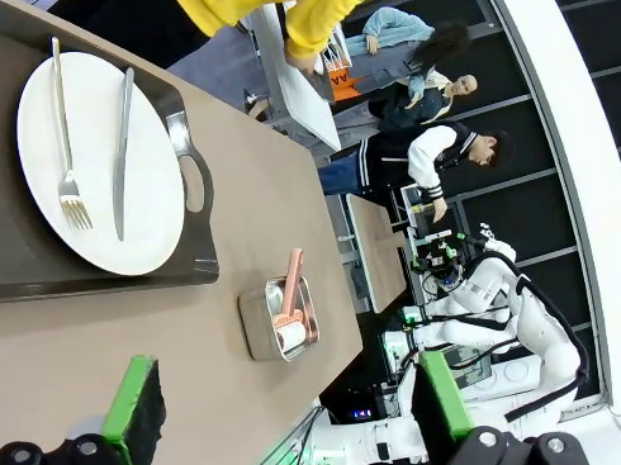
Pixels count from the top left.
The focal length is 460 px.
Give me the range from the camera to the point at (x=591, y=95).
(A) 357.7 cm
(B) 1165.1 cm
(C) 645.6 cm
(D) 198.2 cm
A
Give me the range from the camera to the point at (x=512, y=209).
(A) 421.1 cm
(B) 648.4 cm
A
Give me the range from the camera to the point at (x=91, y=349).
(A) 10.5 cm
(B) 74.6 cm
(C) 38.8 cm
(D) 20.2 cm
C
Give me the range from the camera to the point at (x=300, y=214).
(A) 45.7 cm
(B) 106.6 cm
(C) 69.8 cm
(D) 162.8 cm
B
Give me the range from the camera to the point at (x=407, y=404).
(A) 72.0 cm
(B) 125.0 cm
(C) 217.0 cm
C
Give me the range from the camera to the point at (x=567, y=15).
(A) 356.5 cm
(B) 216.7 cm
A
